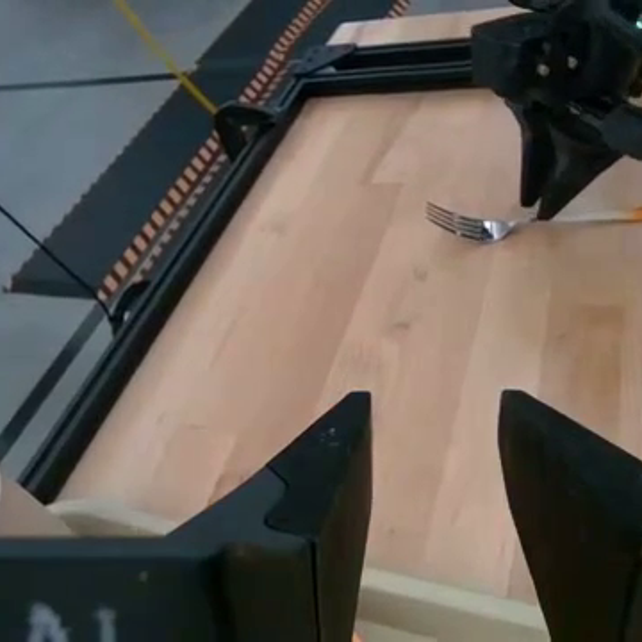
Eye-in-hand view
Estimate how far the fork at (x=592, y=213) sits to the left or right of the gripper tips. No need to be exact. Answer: 6 inches to the right
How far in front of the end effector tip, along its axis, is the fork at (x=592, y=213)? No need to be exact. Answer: 14 inches
